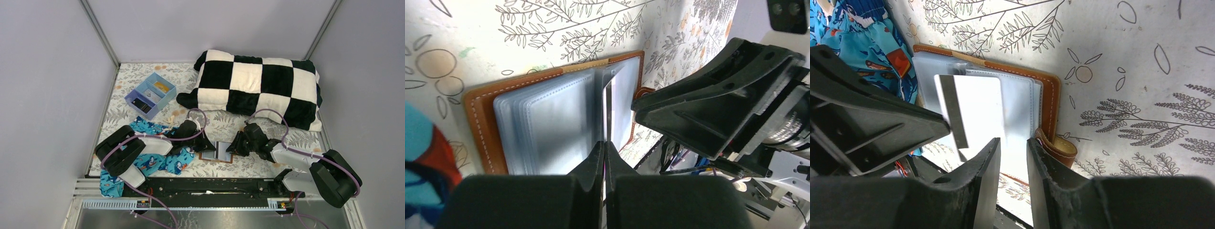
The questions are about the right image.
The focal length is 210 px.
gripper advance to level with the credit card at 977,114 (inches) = 1.0
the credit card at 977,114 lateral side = left
